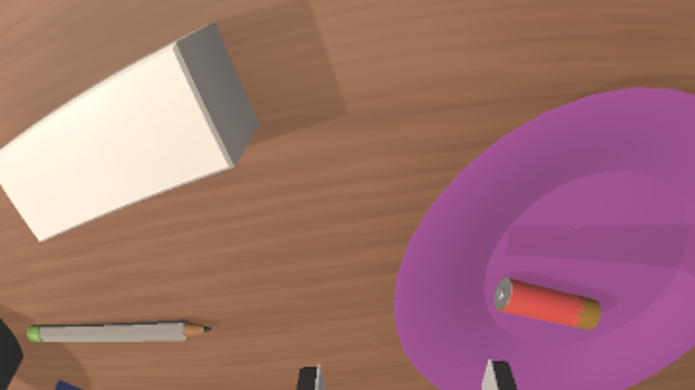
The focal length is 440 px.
* **gripper approach offset of the pencil at (116, 331) (cm):** 6.2
* **the battery at (546, 304) offset from gripper (L/R) (cm; count right as positive):** +6.3
* **left/right shift for the pencil at (116, 331) (cm; use signs: + is right):** -14.3
* **left or right from the gripper to the plate at (592, 229):** right
* **the block at (129, 137) distance (gripper tips) (cm):** 10.1
